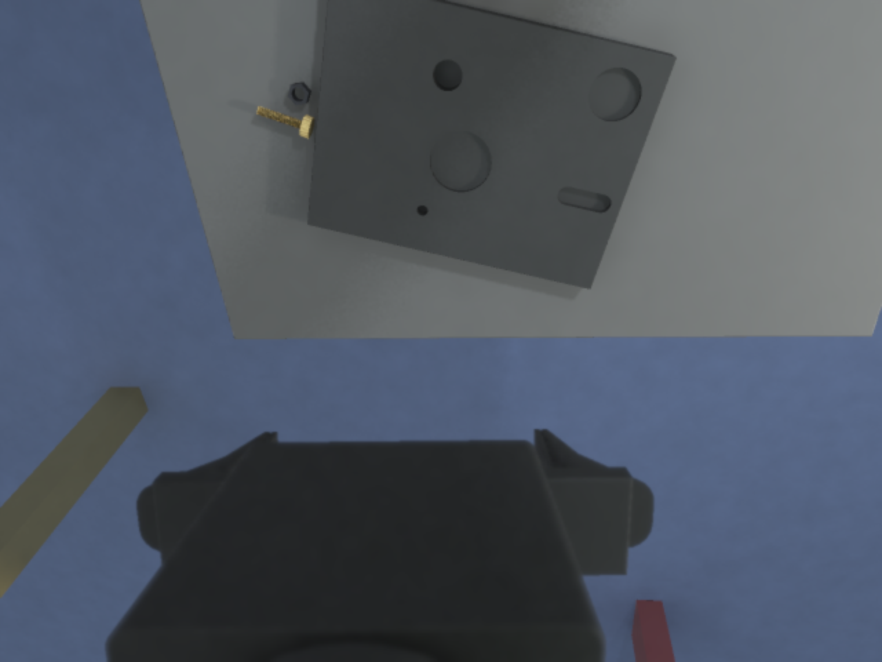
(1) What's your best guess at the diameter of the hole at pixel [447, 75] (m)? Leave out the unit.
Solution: 0.019
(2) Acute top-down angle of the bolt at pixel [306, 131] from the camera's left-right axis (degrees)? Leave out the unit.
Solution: 17
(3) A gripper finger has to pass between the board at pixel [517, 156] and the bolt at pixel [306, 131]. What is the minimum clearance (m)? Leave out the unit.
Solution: 0.004
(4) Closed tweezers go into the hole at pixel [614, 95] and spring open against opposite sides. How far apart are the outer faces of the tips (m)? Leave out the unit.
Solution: 0.032
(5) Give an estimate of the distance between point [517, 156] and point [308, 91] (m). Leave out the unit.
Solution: 0.145
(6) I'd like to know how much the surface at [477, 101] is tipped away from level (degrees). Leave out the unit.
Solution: 0
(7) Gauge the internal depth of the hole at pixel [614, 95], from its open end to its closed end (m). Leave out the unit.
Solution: 0.004
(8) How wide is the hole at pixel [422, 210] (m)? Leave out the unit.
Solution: 0.008
